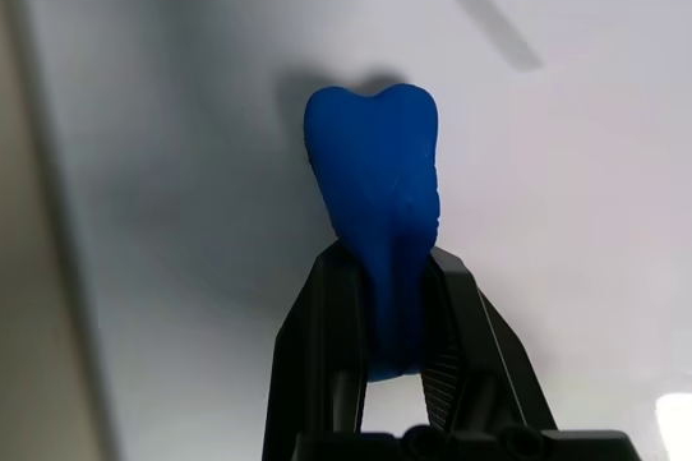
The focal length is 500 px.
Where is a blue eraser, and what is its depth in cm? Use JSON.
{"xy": [372, 143], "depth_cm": 12.1}
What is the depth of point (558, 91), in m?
0.151
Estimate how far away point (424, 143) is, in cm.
12.5
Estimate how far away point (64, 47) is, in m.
0.149
